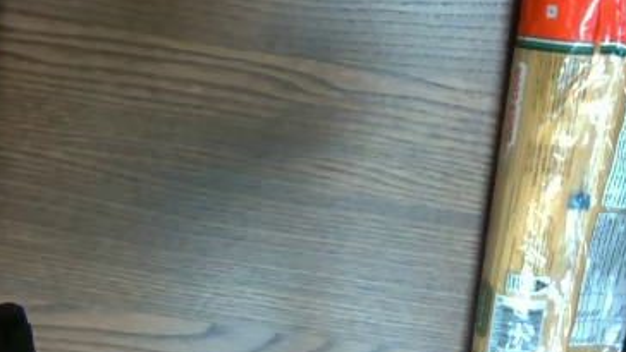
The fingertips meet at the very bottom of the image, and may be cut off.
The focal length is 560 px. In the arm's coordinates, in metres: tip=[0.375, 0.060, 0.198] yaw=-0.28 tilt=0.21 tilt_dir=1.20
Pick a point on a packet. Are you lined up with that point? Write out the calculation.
Packet: at (592, 155)
Going straight down, the gripper lands at: (310, 108)
Offset right in the image ≈ 0.136 m
Offset up in the image ≈ -0.015 m
Image right, in the arm's axes = (cos(yaw), sin(yaw)) = (cos(-0.28), sin(-0.28)) = (0.961, -0.276)
Image up, in the arm's axes = (-sin(yaw), cos(yaw)) = (0.276, 0.961)
Move = offset right × image right + offset up × image up = 0.136 × (0.961, -0.276) + (-0.015) × (0.276, 0.961) = (0.127, -0.052) m
New position = tip + move = (0.375, 0.060) + (0.127, -0.052) = (0.502, 0.008) m
Distance to move = √(0.127² + (-0.052)²) = 0.137 m
Lined up (within 0.02 m)? 0.137 ≥ 0.02, so no
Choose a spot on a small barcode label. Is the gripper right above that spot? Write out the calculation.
Small barcode label: at (520, 318)
Going straight down, the gripper lands at: (310, 108)
Offset right in the image ≈ 0.113 m
Offset up in the image ≈ -0.107 m
Image right, in the arm's axes = (cos(yaw), sin(yaw)) = (cos(-0.28), sin(-0.28)) = (0.961, -0.276)
Image up, in the arm's axes = (-sin(yaw), cos(yaw)) = (0.276, 0.961)
Move = offset right × image right + offset up × image up = 0.113 × (0.961, -0.276) + (-0.107) × (0.276, 0.961) = (0.079, -0.134) m
New position = tip + move = (0.375, 0.060) + (0.079, -0.134) = (0.454, -0.074) m
Distance to move = √(0.079² + (-0.134)²) = 0.156 m
Lined up (within 0.02 m)? 0.156 ≥ 0.02, so no
